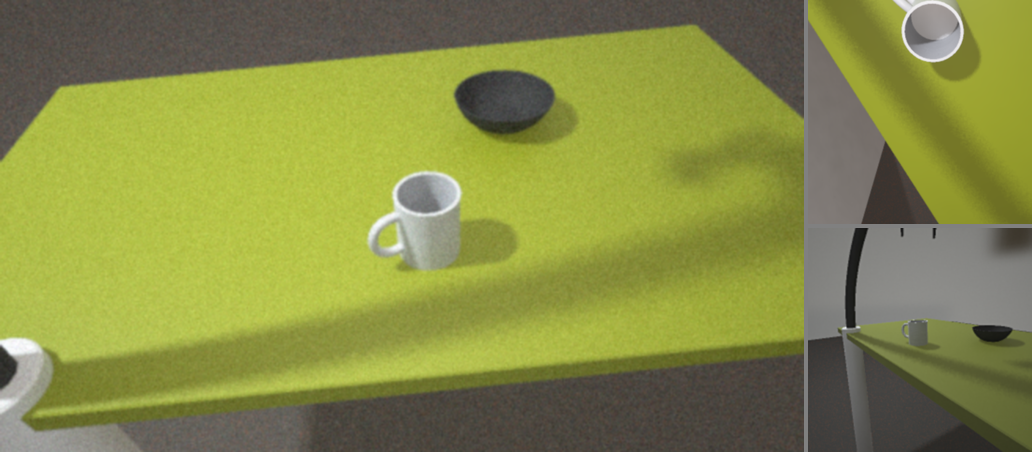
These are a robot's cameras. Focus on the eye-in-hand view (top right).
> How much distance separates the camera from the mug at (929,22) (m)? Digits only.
0.427
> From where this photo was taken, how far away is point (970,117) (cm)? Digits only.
49.9
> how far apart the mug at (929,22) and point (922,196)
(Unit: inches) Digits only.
12.7
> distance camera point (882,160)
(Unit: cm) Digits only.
155.6
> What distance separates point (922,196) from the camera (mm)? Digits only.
590
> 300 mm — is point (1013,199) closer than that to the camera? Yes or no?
no
